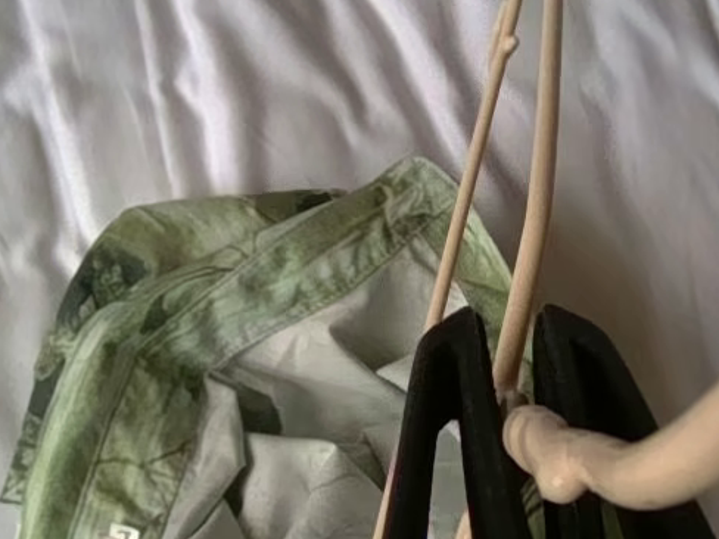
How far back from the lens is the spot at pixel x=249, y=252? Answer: 38.4 centimetres.
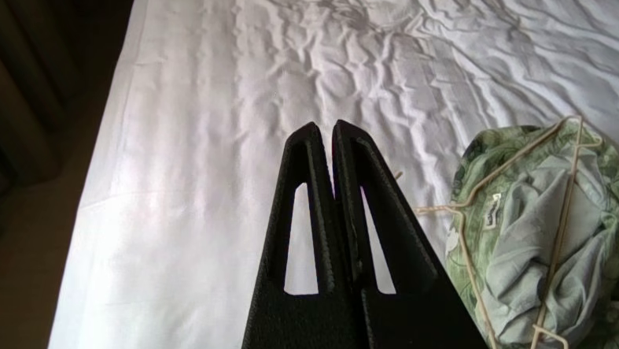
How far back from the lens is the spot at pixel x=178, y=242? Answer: 66.0 centimetres.
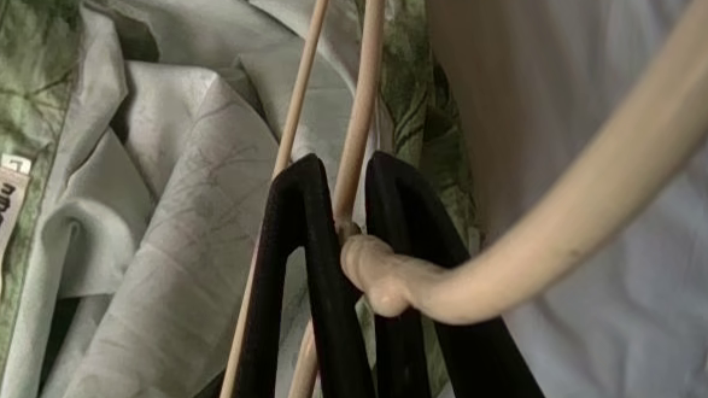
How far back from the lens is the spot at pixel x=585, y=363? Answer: 47.3 centimetres.
